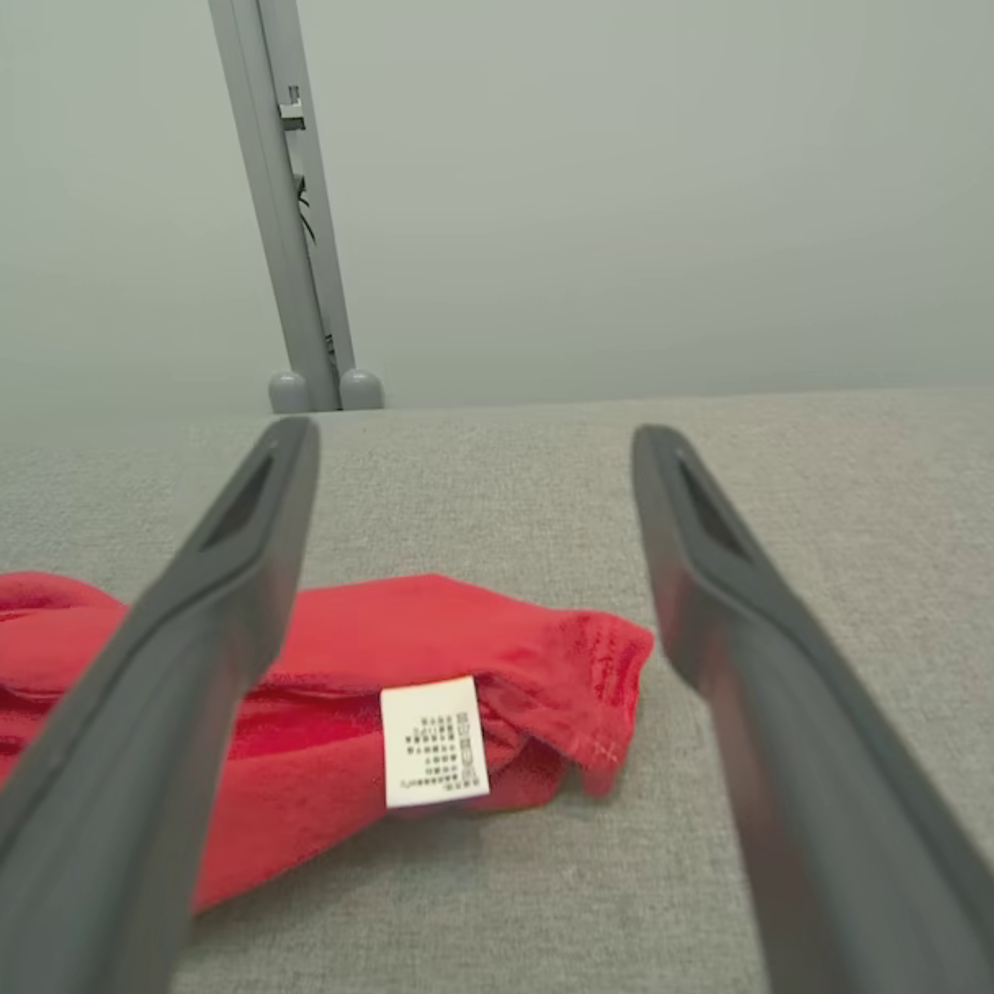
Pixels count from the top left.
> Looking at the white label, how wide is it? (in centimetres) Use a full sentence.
The white label has a width of 2.5 cm.
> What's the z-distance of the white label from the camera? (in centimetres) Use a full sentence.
The white label is at a depth of 20.6 cm.
